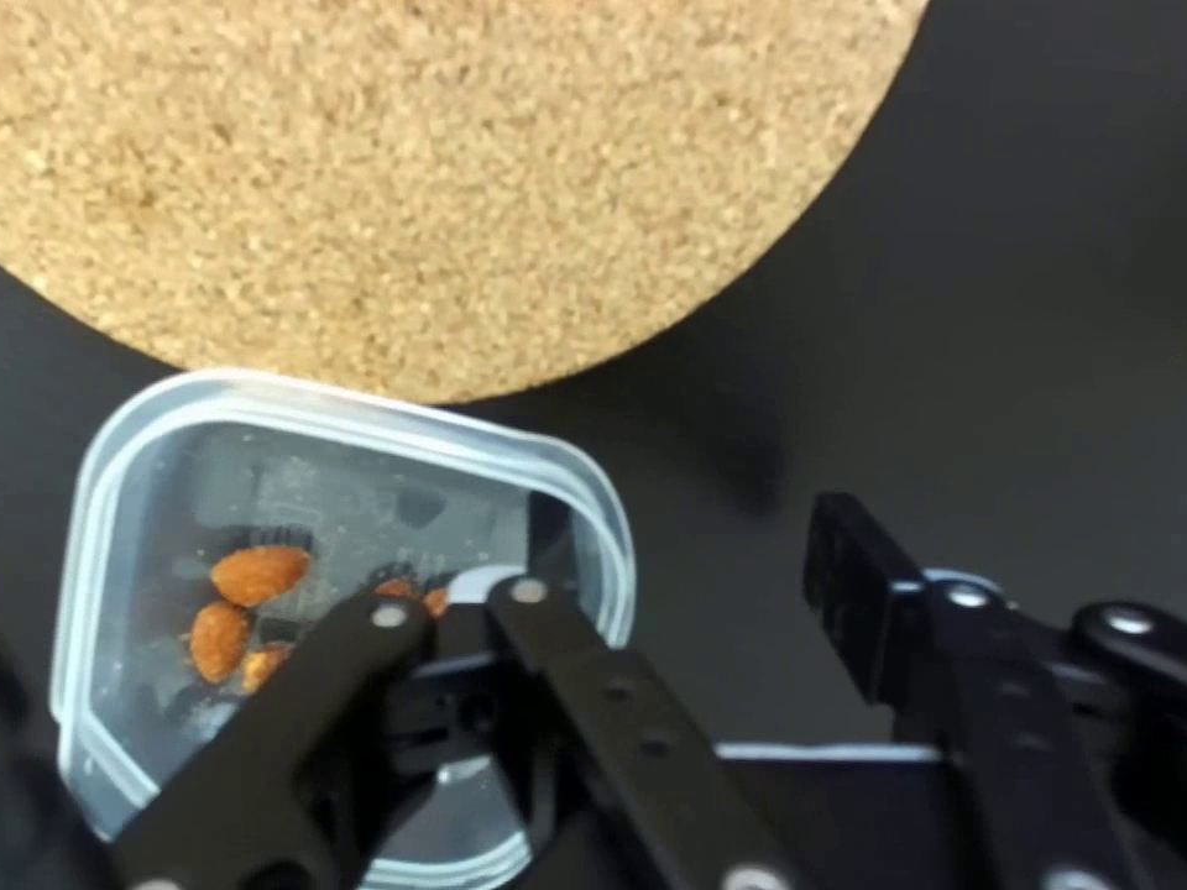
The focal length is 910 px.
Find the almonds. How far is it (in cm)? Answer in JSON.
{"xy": [259, 574], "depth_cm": 17.7}
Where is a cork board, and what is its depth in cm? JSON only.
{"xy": [370, 198], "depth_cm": 15.5}
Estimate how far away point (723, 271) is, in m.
0.163
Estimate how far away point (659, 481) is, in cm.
18.0
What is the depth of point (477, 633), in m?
0.124
